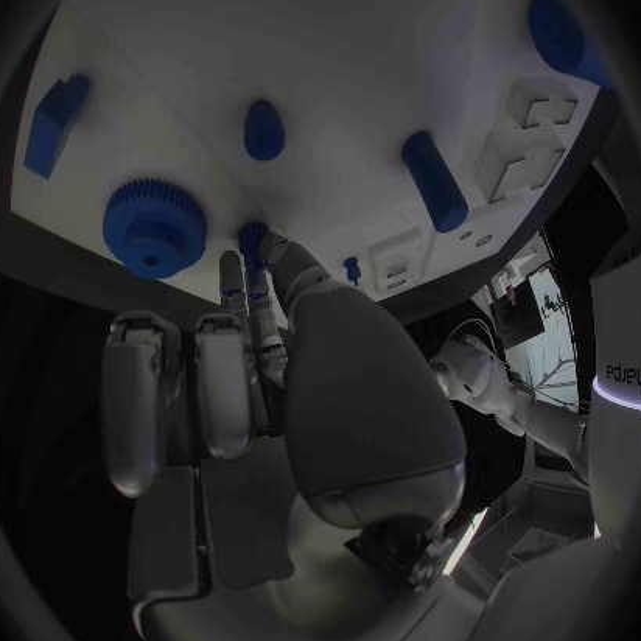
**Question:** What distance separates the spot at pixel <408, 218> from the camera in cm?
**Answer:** 15.7

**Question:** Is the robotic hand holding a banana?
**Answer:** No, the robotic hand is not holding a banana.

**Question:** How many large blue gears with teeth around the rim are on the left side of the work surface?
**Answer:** Just one.

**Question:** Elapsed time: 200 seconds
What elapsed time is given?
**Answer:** The elapsed time is 200 seconds.

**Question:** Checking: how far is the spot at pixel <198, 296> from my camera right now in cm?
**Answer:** 17.8

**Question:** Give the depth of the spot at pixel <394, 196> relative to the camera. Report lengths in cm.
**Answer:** 11.2

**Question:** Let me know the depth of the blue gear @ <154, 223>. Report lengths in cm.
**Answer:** 7.8

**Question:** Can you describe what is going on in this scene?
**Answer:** A grey robotic hand is reaching toward a pale work surface and gripping a small blue part with its fingertips. Several other blue parts, including a large toothed gear and a cylinder, are spread across the surface. Part of a white robot body and another robotic arm can be seen on the right.

